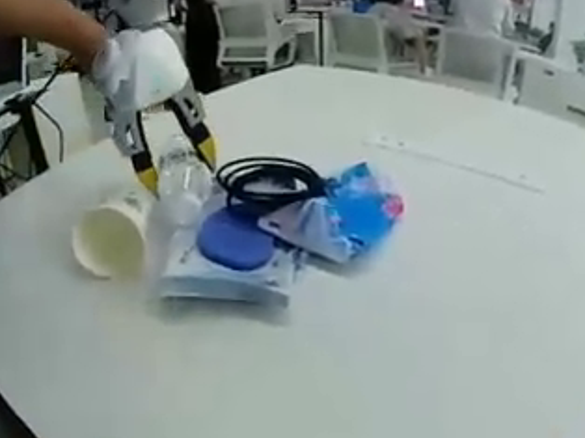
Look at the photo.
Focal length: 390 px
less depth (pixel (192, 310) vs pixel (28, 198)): Pixel (192, 310)
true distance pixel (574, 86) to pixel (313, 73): 257.2 centimetres
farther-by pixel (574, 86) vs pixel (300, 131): 173.4 centimetres
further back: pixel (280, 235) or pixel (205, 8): Pixel (205, 8)
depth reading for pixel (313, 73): 112.4 centimetres
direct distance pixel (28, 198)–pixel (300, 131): 45.3 centimetres
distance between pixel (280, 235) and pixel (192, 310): 10.8 centimetres
